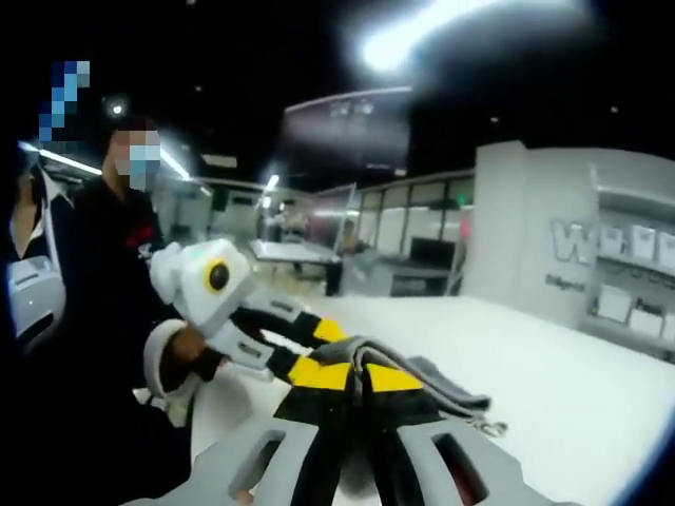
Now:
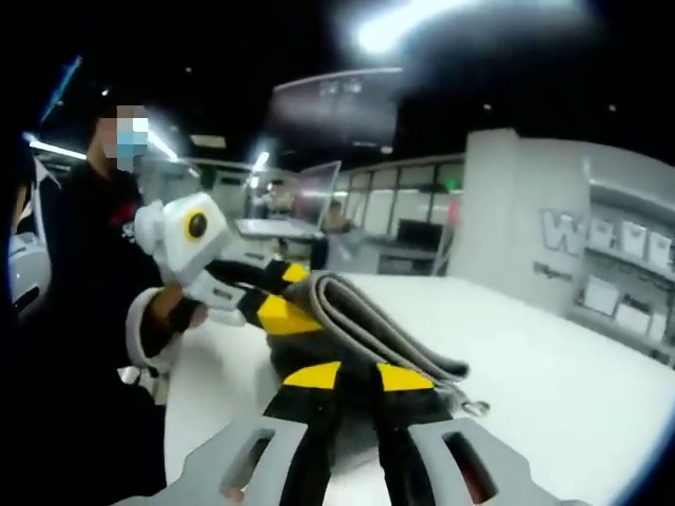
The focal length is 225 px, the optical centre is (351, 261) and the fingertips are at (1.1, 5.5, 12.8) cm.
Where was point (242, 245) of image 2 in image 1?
[265, 290]
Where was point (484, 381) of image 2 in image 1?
[501, 402]
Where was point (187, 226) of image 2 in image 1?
[207, 276]
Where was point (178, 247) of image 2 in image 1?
[199, 299]
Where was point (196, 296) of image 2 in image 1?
[221, 349]
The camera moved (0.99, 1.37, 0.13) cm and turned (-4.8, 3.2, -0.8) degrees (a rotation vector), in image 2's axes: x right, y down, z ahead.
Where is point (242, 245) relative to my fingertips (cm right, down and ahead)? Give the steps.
Same point in image 1: (265, 290)
Lens distortion: too large to triangulate
Depth ≈ 21.5 cm
Right of the camera ≈ -11.4 cm
Down from the camera ≈ -1.8 cm
From the fingertips = (right, down, depth) - fingertips = (-11.4, -1.8, 21.5) - (1.1, 5.5, 12.8) = (-12.5, -7.3, 8.7) cm
Between the fingers? no
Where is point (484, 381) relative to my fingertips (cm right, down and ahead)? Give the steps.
Same point in image 1: (501, 402)
Lens distortion: too large to triangulate
Depth ≈ 26.4 cm
Right of the camera ≈ 20.5 cm
Down from the camera ≈ 18.3 cm
From the fingertips = (right, down, depth) - fingertips = (20.5, 18.3, 26.4) - (1.1, 5.5, 12.8) = (19.4, 12.8, 13.6) cm
Between the fingers? no
